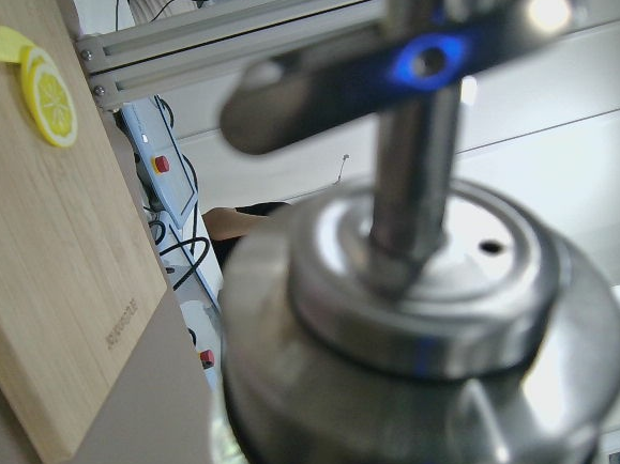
Which one's nearer, the spot at pixel <15, 198> or the spot at pixel <91, 275>?
=> the spot at pixel <15, 198>
What's the distance from my viewpoint to the spot at pixel <408, 228>?
=> 10.6 cm
How far does the camera sit from the spot at pixel <541, 346>?
=> 10.4 cm
Find the depth of the spot at pixel <419, 94>.
=> 8.6 cm
